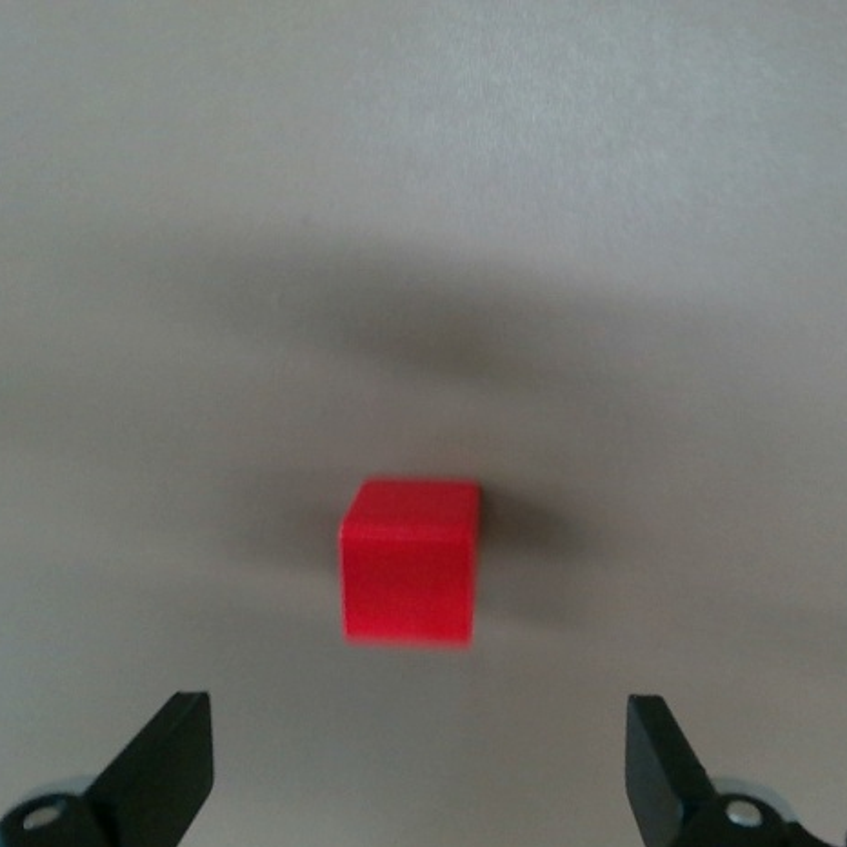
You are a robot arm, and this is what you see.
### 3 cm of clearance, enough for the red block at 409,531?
no

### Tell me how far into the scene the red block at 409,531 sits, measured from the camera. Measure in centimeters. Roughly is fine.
25 cm

